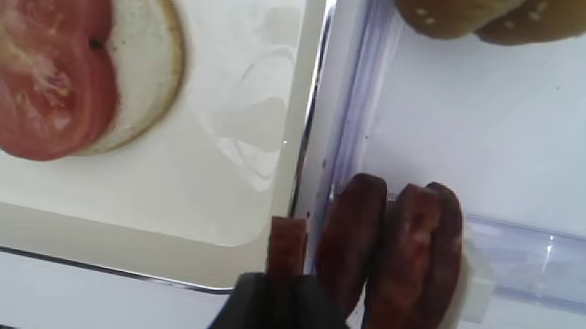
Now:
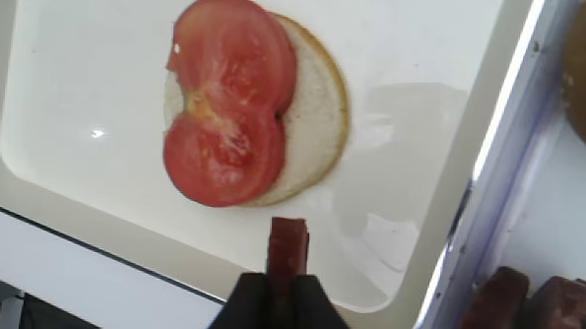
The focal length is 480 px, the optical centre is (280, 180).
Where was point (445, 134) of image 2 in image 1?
[289, 44]
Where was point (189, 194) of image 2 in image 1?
[11, 150]
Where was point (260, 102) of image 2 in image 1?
[70, 29]
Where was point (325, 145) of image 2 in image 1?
[160, 72]
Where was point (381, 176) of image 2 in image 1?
[232, 100]
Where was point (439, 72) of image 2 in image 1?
out of view
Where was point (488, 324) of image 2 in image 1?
[341, 233]
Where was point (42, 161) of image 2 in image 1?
out of view
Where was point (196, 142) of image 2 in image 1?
[6, 88]
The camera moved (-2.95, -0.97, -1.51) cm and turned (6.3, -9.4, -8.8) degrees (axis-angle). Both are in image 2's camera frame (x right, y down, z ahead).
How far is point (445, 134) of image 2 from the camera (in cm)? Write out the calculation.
Same point in image 1: (289, 44)
Lens distortion: small
Corrected for the turn = (289, 44) rotated by (-6.3, 9.4, 8.8) degrees = (384, 106)
Disparity in x = 384 - 445 = -61 px
Pixels from centre = 384 - 280 = 104 px
Depth = (focal length * move right - pixels from centre * move ahead) / disparity = (480 * (-2.95) - 104 * (-1.51)) / (-61) = (-1416 - (-157.04)) / (-61) = -1258.96 / (-61) = 20.6 cm
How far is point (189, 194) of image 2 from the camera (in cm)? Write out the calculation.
Same point in image 1: (11, 150)
Lens distortion: small
Corrected for the turn = (11, 150) rotated by (-6.3, 9.4, 8.8) degrees = (110, 171)
Disparity in x = 110 - 189 = -79 px
Pixels from centre = 110 - 280 = -170 px
Depth = (focal length * move right - pixels from centre * move ahead) / disparity = (480 * (-2.95) - (-170) * (-1.51)) / (-79) = (-1416 - 256.7) / (-79) = -1672.7 / (-79) = 21.2 cm
